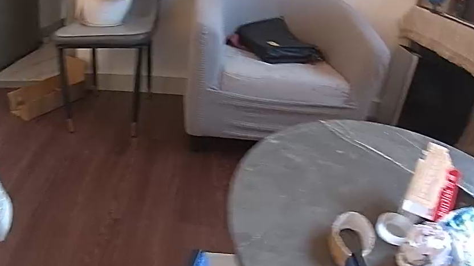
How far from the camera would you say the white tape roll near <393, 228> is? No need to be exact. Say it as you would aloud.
thirty-six centimetres
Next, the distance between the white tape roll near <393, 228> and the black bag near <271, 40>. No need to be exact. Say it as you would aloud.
one hundred twenty centimetres
